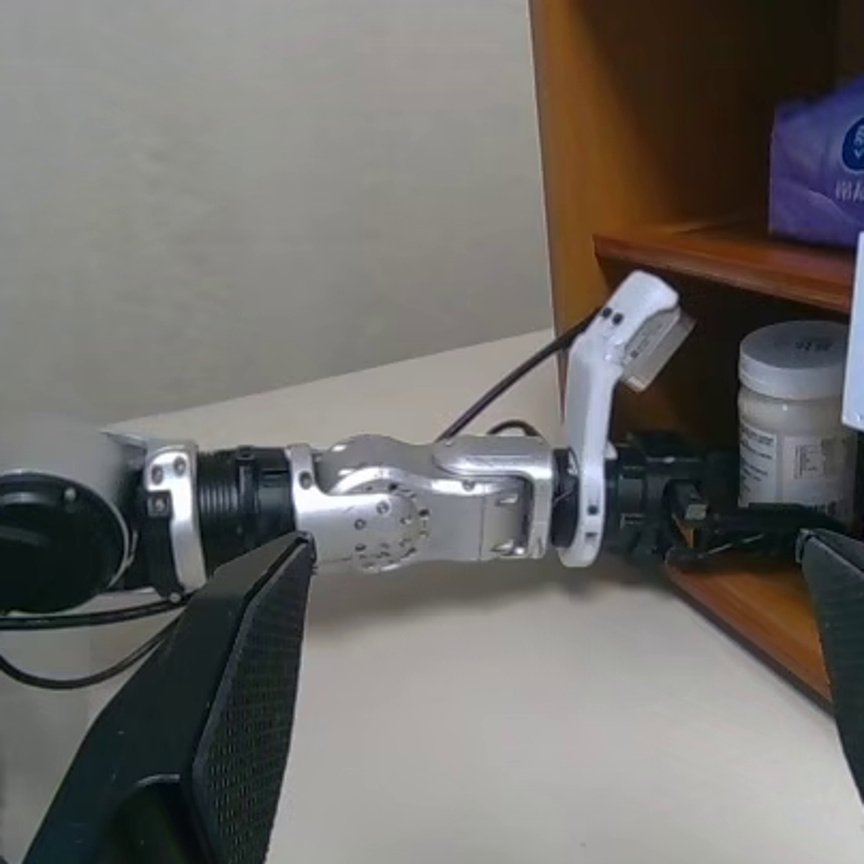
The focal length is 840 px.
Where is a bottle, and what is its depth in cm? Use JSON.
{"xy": [796, 450], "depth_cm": 34.7}
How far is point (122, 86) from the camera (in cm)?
84.8
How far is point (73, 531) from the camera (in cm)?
30.2
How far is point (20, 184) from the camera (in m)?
0.851
